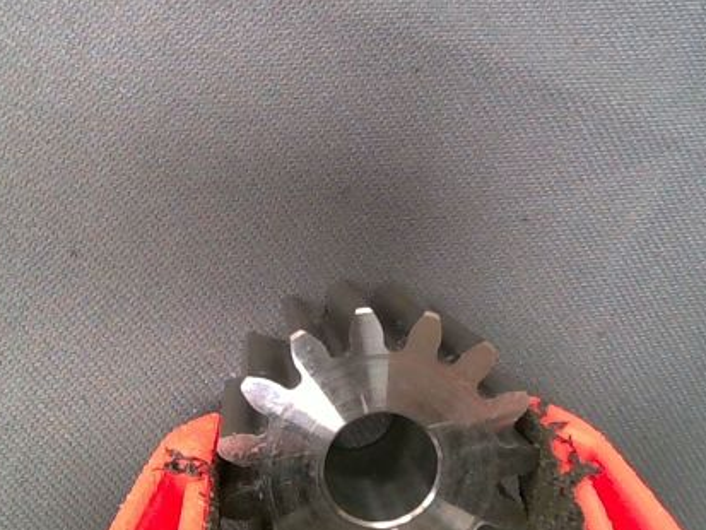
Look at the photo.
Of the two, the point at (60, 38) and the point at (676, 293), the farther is the point at (676, 293).
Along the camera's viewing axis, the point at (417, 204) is 10.2 cm out.
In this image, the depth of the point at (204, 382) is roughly 10.0 cm.
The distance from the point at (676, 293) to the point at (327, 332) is 6.1 cm.
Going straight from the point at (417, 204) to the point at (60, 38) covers 5.7 cm.
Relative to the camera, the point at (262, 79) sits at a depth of 9.6 cm.
